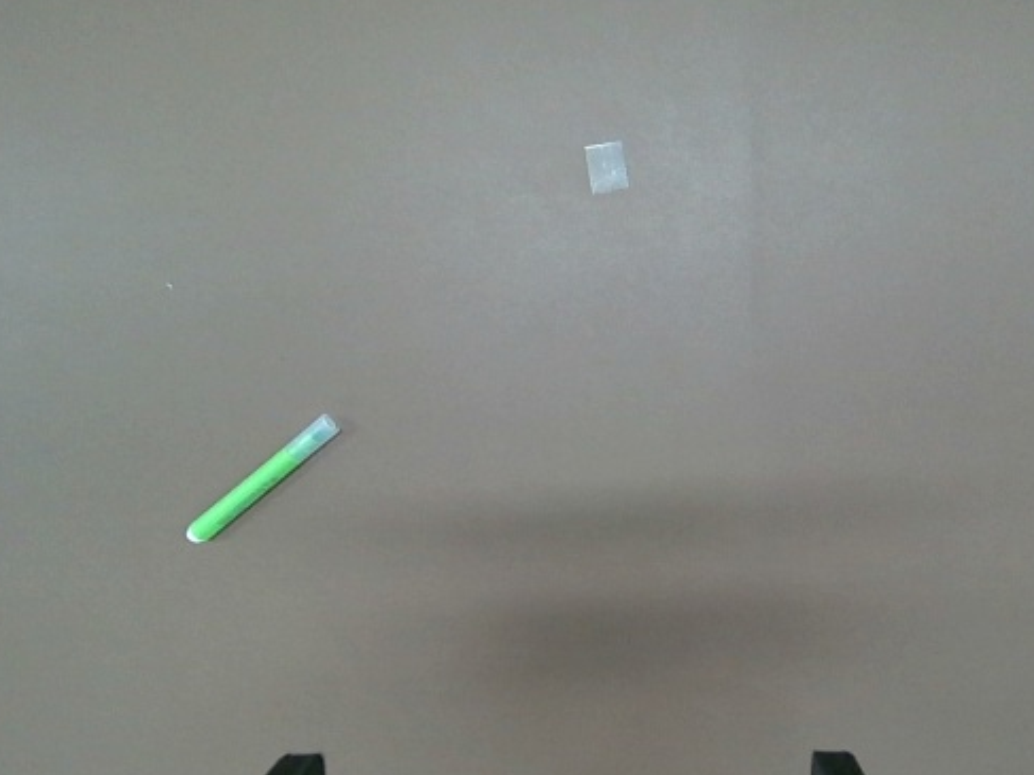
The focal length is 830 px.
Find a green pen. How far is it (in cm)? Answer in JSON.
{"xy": [260, 483], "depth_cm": 56.2}
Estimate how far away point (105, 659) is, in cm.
59.7
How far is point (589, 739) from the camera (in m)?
0.590
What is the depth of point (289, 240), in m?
0.542
